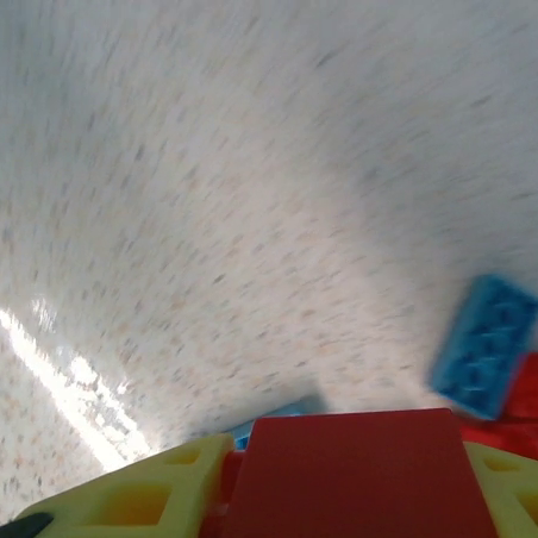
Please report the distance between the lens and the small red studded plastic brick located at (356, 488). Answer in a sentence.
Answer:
I'd say 7.1 cm.
